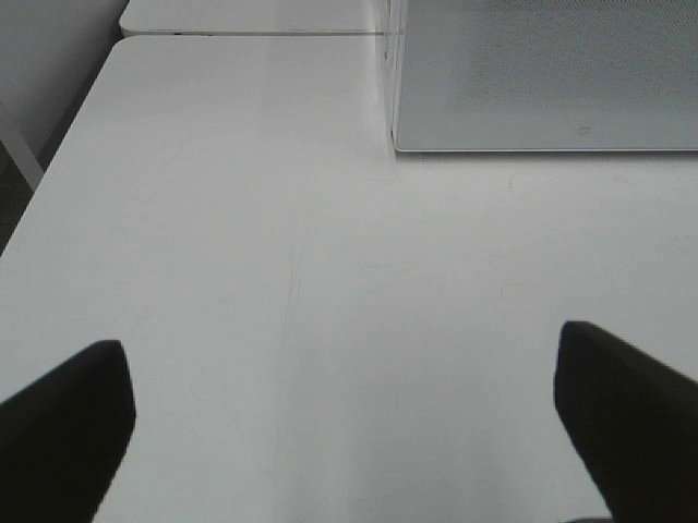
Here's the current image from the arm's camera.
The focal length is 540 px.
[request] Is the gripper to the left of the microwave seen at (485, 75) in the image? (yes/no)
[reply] yes
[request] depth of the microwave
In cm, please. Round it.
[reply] 46 centimeters
